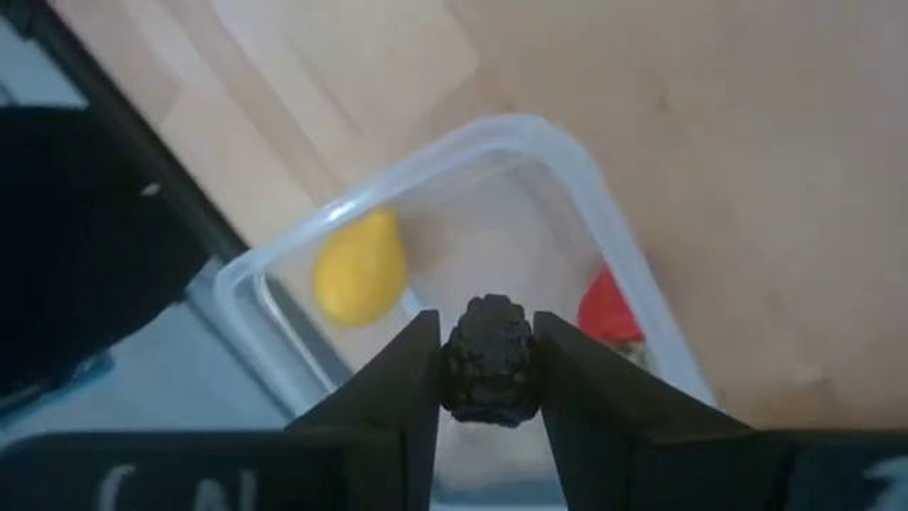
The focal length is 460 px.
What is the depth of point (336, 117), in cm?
20.9
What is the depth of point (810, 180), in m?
0.151
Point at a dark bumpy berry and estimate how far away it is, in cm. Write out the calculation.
Location: (490, 364)
Edges: (487, 422), (495, 296)
Span in pixels = sqrt((495 - 487)^2 + (422 - 296)^2) = 126 px
Real span: about 2.7 cm
Distance = focal length * real span / span in pixels = 460 * 2.7 / 126 = 9.9 cm
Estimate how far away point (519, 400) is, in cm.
9.4
